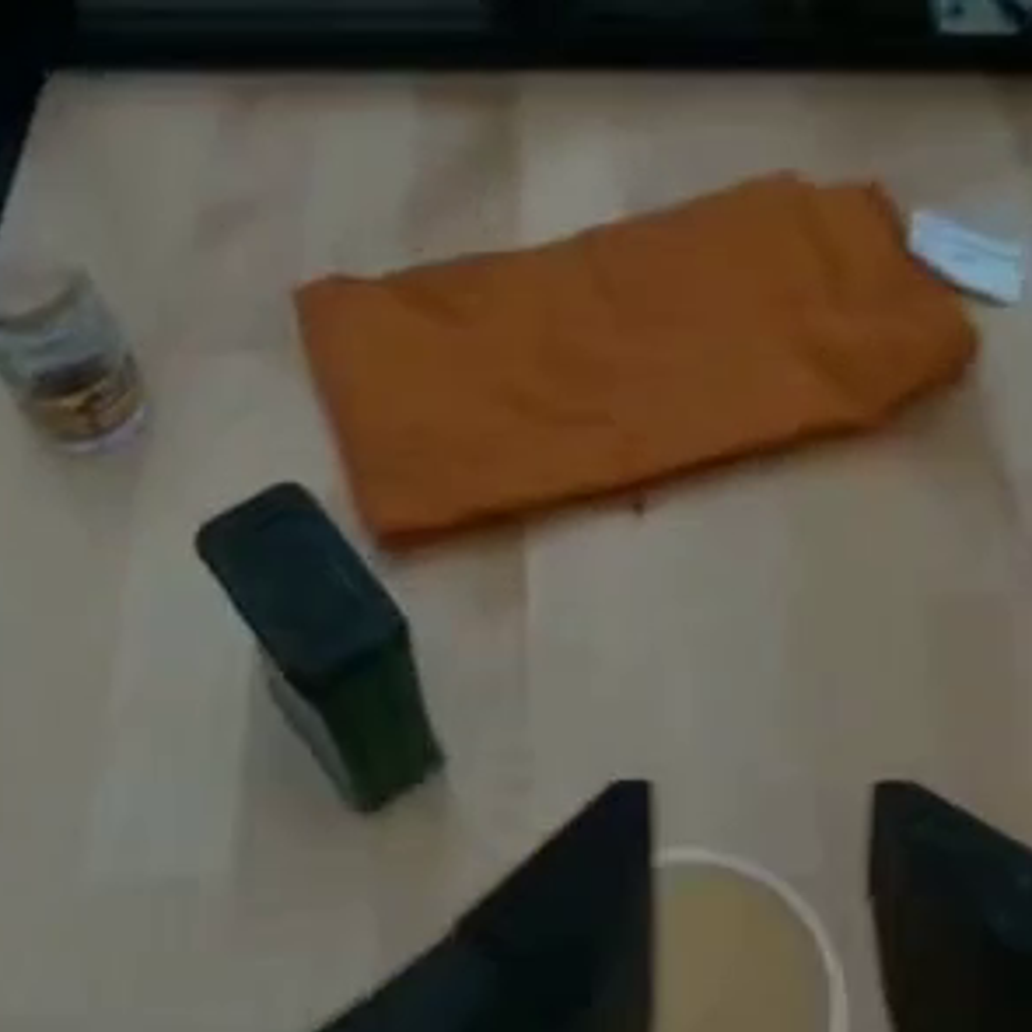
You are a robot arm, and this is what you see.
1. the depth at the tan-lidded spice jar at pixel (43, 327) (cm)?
About 35 centimetres
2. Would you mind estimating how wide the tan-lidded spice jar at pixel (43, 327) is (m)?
About 0.04 metres
